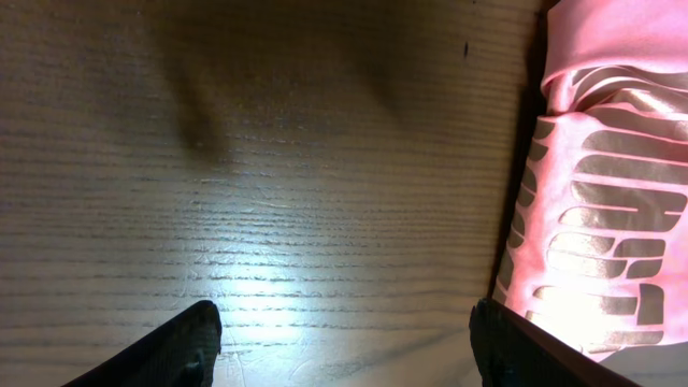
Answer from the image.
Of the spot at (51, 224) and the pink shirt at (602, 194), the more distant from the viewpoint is the pink shirt at (602, 194).
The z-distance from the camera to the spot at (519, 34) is 154 millimeters.
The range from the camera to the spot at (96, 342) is 145 millimeters.
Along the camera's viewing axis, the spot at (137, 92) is 123 millimeters out.
